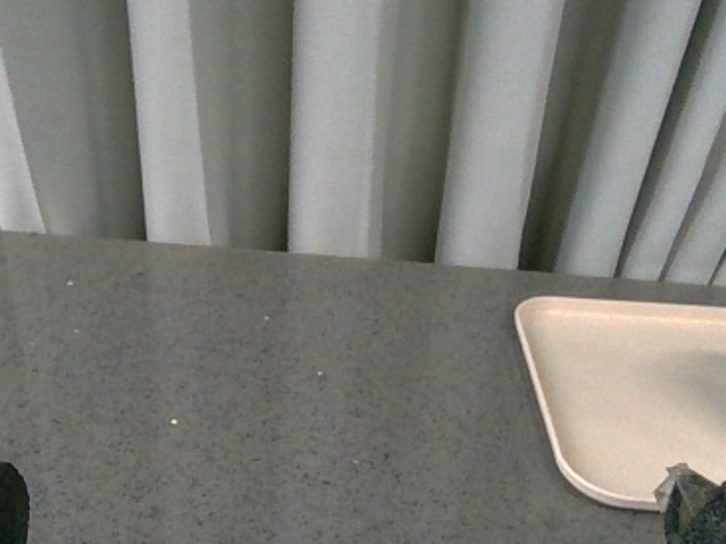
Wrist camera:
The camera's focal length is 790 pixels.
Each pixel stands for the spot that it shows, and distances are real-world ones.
From the spot at pixel (291, 495) to the spot at pixel (467, 129) it is 34.0 cm.
In this photo, of the spot at pixel (22, 325) and the spot at pixel (291, 495), the more distant one is the spot at pixel (22, 325).
From where the picture was taken, the spot at pixel (483, 477) is about 45.2 cm away.
Of the spot at pixel (386, 426) and the spot at pixel (155, 331), nearest the camera position is the spot at pixel (386, 426).
The camera is separated from the spot at pixel (467, 129) by 64.1 cm.
